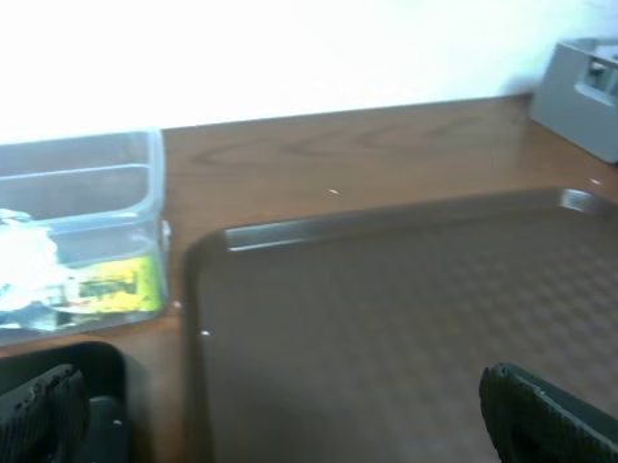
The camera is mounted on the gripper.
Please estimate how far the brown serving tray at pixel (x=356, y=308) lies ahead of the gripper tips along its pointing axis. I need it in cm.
18.9

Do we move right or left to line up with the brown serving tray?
right

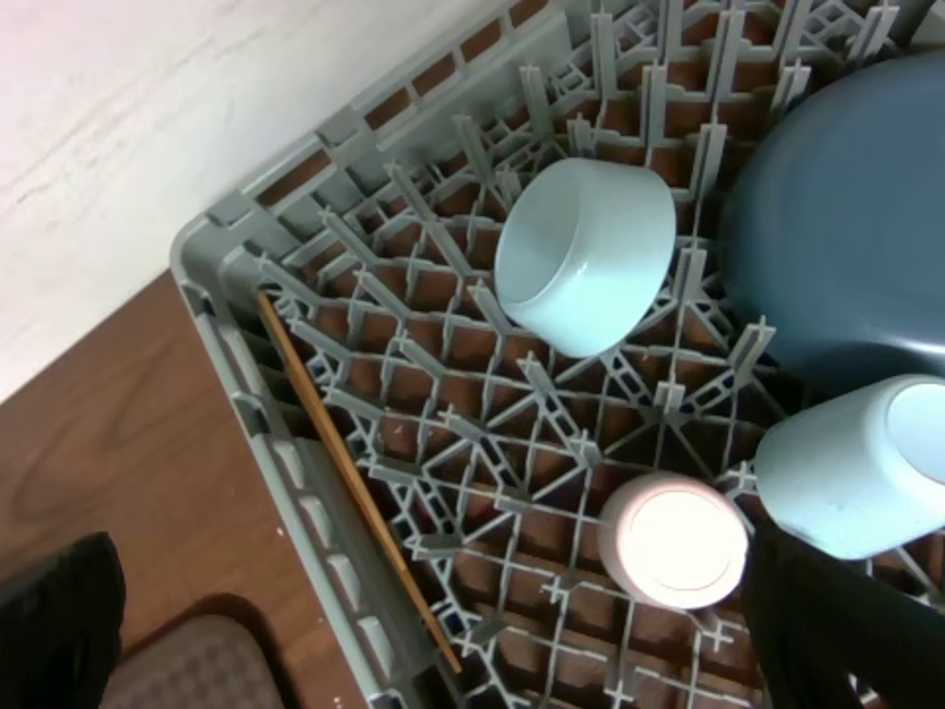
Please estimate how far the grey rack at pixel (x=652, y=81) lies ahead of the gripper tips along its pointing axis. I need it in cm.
34.3

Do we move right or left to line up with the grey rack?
right

